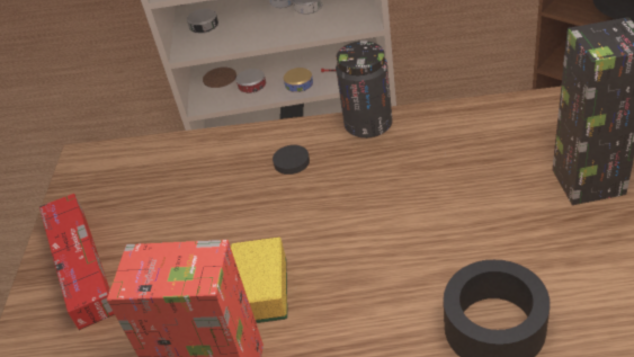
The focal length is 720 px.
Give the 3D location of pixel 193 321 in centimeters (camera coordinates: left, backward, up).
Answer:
(11.2, -66.6, -13.0)

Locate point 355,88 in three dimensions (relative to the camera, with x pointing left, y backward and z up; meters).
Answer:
(-0.052, -0.973, 0.121)

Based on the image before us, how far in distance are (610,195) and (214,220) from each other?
507 millimetres

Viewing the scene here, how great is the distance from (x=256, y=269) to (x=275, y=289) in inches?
1.57

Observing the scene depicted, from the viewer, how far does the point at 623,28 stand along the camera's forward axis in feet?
2.542

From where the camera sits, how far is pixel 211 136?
42.87 inches

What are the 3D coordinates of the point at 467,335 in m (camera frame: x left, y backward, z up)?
(-0.151, -0.711, -0.156)

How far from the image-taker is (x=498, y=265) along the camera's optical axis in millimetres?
771

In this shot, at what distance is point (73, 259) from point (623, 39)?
0.679 m

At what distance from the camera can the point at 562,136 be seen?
87.1 centimetres

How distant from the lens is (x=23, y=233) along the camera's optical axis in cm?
214.6

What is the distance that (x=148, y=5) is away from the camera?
1879mm

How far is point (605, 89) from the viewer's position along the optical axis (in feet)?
2.514

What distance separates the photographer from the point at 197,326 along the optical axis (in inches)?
26.38

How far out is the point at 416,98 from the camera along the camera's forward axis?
2362 millimetres

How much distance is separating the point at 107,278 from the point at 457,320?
17.25 inches

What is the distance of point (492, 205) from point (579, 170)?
4.61 inches
